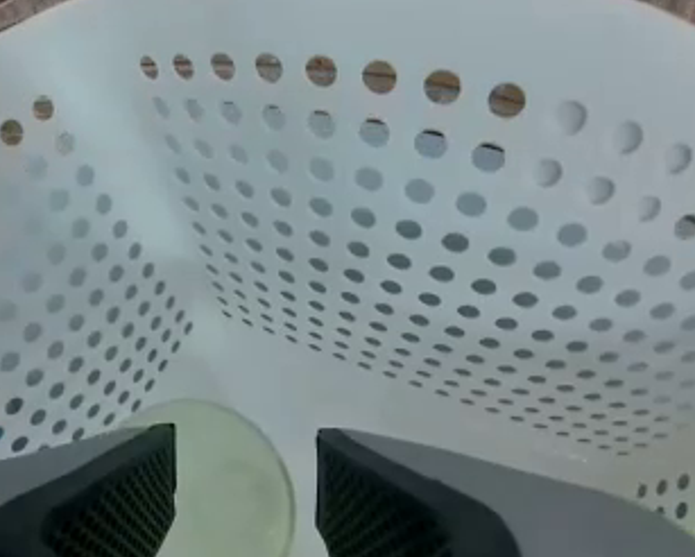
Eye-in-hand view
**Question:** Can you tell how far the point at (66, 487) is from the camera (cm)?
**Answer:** About 5.1 cm.

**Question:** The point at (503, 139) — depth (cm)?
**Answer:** Roughly 8.5 cm.

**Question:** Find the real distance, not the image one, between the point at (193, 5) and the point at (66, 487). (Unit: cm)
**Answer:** About 12.9 cm apart.

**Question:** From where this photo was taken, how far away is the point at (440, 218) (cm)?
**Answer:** It's 11.0 cm away.

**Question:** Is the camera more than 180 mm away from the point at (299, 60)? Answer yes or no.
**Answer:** no

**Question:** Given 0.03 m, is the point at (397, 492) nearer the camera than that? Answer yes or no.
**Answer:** no

